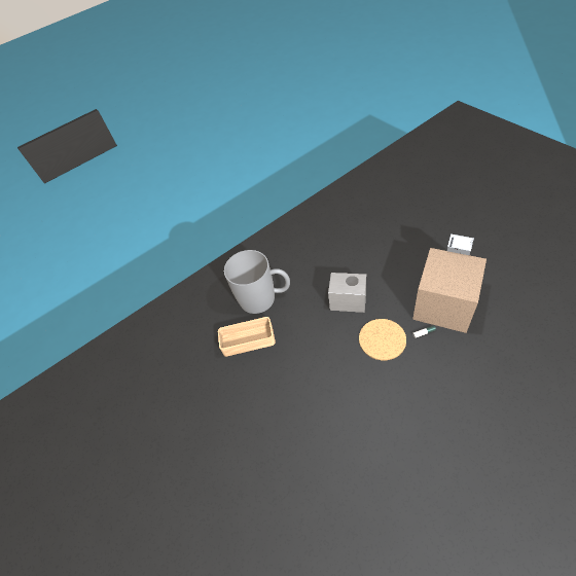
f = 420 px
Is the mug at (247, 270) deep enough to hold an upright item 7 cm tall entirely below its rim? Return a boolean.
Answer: true
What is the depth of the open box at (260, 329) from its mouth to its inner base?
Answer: 3 cm
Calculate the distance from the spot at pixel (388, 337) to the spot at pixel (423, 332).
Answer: 7 cm
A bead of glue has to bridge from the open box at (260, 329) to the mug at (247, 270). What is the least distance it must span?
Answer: 3 cm
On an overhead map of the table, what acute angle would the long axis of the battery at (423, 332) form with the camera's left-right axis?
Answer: 18 degrees
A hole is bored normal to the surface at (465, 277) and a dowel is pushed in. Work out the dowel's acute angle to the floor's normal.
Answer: 0 degrees
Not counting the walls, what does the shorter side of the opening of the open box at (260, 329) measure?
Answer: 5 cm
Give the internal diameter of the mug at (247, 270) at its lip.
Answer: 9 cm
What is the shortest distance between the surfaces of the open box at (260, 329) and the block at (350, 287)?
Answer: 13 cm
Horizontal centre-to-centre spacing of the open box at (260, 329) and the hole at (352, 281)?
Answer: 24 cm
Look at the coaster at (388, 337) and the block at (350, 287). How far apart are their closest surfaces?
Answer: 3 cm
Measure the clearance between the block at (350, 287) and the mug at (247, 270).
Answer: 8 cm
